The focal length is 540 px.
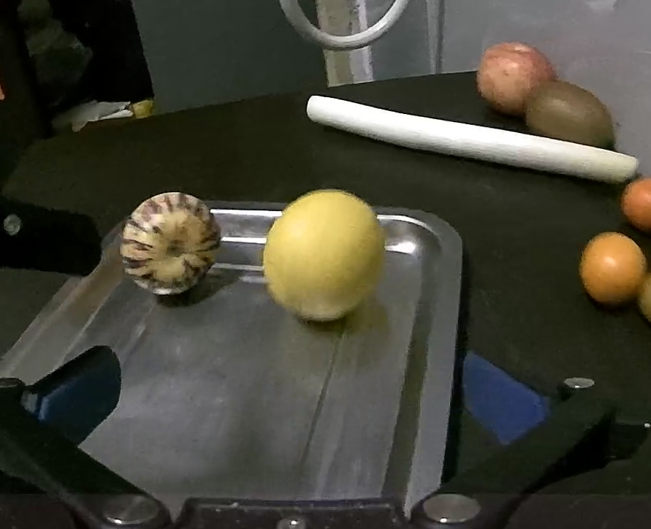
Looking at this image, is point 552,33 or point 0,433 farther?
point 552,33

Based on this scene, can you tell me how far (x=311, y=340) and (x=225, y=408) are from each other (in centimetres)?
5.2

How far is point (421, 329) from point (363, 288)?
1.29 inches

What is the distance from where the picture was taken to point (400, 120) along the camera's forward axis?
0.38m

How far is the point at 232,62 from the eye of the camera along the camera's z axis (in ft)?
3.56

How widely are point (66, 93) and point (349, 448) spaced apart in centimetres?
163.0

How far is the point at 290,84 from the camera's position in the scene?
113.1 centimetres

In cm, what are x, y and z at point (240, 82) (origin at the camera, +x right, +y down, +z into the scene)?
(-18.0, -38.6, 111.5)

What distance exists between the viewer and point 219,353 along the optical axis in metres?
0.25

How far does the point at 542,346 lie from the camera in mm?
235

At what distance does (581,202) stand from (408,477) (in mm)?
217

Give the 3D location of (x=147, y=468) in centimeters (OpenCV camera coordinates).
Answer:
(-7.1, 8.4, 20.5)

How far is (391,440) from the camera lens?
8.15 inches

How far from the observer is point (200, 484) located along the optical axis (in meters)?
0.20

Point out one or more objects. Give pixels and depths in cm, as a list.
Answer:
- long white stalk (468, 140): 35.5 cm
- round yellow fruit (324, 253): 23.2 cm
- apple (514, 76): 38.5 cm
- metal tray (242, 396): 23.2 cm
- purple-striped cream fruit (172, 252): 26.2 cm
- kiwi (570, 115): 33.1 cm

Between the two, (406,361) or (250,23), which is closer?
(406,361)

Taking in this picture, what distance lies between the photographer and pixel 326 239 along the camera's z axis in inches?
9.15

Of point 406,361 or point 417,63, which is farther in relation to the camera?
point 417,63
